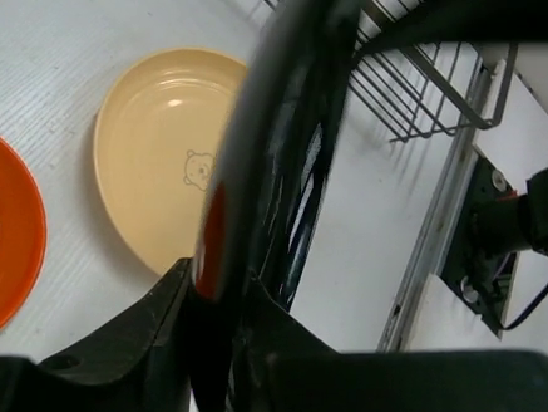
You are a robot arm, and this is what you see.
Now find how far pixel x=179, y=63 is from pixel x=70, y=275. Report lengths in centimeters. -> That's roughly 18.3 cm.
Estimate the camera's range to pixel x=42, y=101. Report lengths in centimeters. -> I'd say 32.6 cm.
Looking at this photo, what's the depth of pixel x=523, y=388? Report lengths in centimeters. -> Approximately 3.4 cm.
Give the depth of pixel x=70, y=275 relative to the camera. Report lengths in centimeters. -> The camera is 31.0 cm from pixel x=70, y=275.
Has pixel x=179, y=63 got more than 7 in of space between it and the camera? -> yes
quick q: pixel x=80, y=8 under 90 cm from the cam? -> yes
